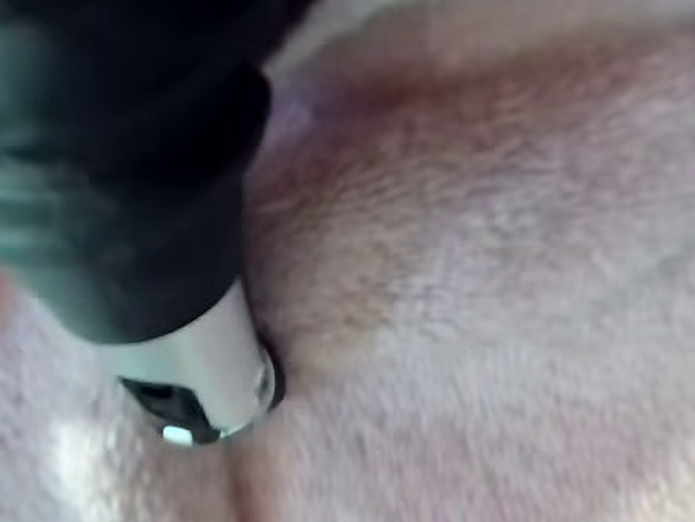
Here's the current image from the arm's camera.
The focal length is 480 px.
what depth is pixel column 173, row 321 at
approx. 2.6 in
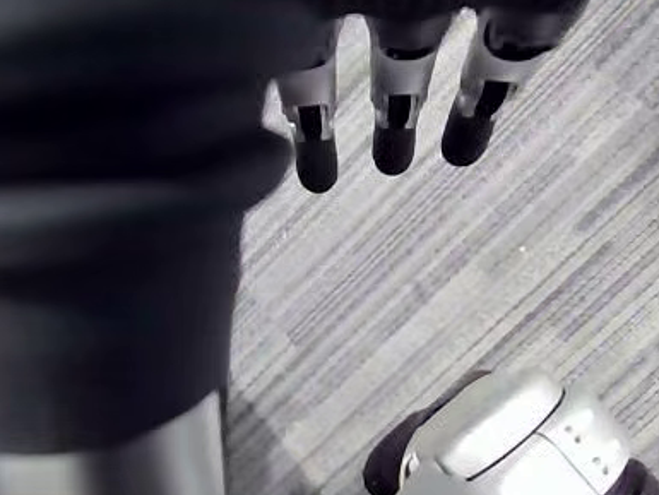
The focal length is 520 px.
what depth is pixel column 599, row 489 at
approx. 9.7 in
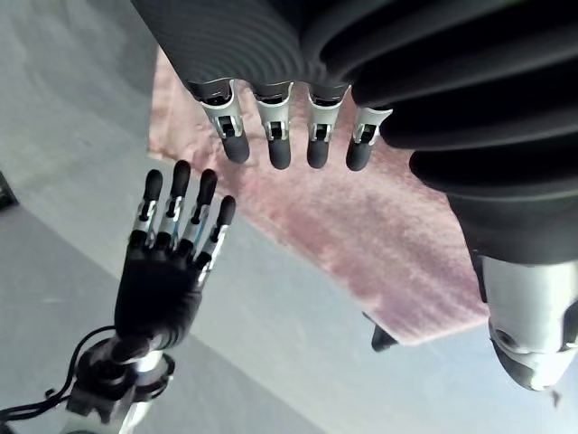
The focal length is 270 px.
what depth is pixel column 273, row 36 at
approx. 2.5 in
